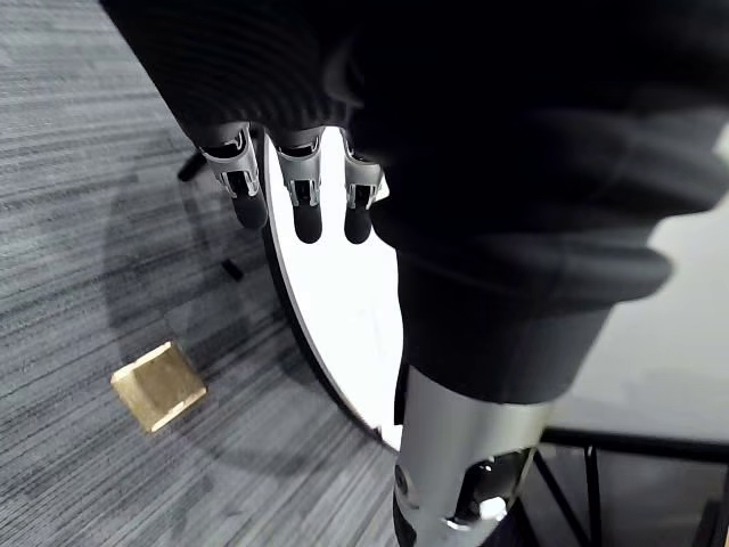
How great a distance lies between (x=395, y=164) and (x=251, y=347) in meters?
0.701

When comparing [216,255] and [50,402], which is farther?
[216,255]

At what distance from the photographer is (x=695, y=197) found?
0.053 m

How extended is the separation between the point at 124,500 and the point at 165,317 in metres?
0.287

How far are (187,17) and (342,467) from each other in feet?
2.789

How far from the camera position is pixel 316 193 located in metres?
0.170

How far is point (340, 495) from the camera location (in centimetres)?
76.3

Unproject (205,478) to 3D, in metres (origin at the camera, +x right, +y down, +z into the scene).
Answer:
(-0.293, 0.336, 0.602)

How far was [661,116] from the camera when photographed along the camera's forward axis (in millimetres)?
47

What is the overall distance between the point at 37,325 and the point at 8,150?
266mm

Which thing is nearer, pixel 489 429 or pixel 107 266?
pixel 489 429

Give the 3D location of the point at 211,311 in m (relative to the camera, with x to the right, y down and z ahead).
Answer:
(-0.313, 0.052, 0.664)

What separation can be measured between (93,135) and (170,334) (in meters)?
0.361

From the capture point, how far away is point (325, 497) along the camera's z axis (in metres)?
0.740

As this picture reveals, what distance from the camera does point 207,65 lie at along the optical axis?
74 millimetres

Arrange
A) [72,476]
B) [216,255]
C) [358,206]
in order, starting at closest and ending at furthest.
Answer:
[358,206]
[72,476]
[216,255]

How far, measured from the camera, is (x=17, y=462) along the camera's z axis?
0.465 metres

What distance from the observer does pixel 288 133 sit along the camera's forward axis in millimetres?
117

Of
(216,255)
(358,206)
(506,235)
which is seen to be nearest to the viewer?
(506,235)

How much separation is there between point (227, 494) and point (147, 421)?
193 millimetres

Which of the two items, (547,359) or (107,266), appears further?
(107,266)

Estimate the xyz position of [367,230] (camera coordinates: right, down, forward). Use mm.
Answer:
(-4, -30, 189)

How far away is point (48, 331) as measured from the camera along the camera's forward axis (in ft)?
1.683
